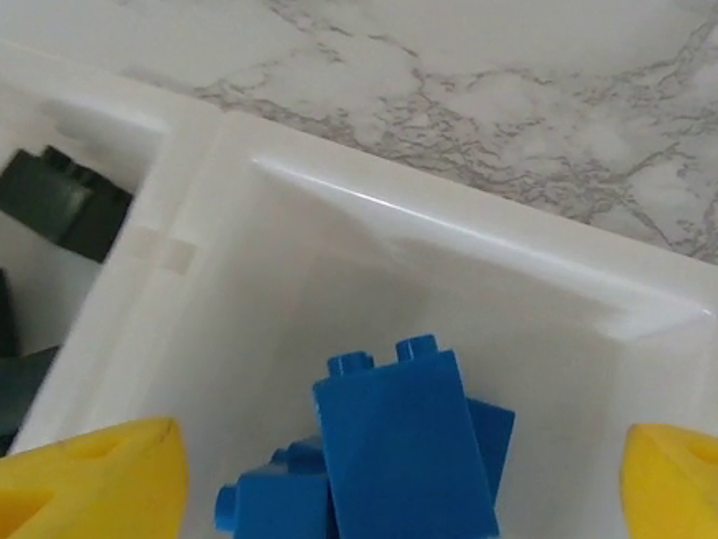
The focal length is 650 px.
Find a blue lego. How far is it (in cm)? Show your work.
Position in the image: (402, 454)
Opposite edges: (327, 467), (475, 437)
Apparent size = sqrt((475 - 327)^2 + (467 - 437)^2) = 151 px
Physical size: about 3.1 cm
Depth = focal length * physical size / apparent size = 650 * 3.1 / 151 = 13.3 cm
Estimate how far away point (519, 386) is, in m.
0.196
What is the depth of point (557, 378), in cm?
19.5
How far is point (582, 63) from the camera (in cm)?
23.0
